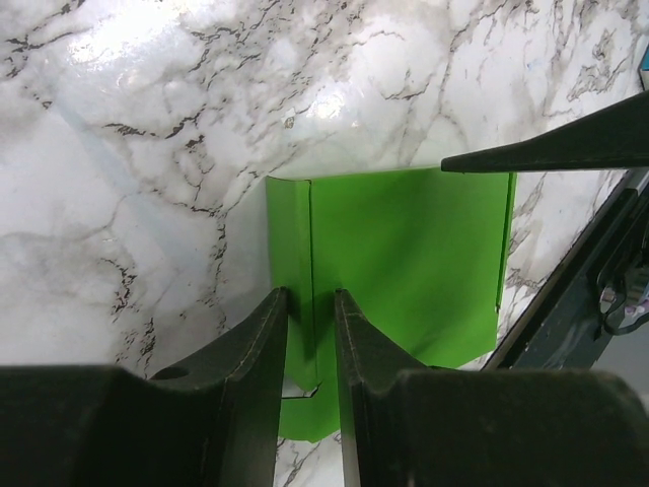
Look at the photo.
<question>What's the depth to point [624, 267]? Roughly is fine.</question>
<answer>About 373 millimetres from the camera.</answer>
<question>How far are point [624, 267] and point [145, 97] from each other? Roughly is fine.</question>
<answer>The distance is about 426 millimetres.</answer>
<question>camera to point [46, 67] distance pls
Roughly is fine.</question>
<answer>Somewhere near 106 millimetres.</answer>
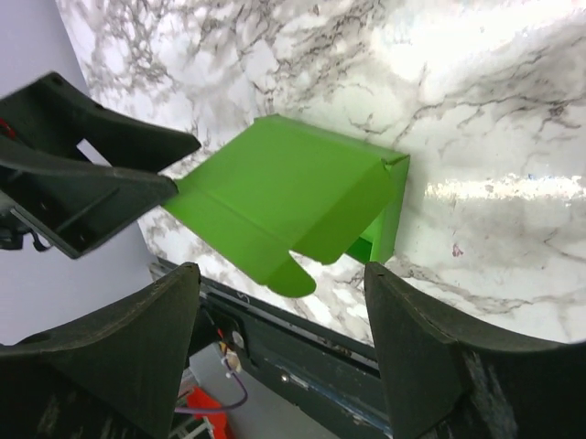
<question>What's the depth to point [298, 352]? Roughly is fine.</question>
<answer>About 435 millimetres from the camera.</answer>
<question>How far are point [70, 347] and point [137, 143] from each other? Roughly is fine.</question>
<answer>The distance is about 239 millimetres.</answer>
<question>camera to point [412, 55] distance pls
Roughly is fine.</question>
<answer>Somewhere near 202 millimetres.</answer>
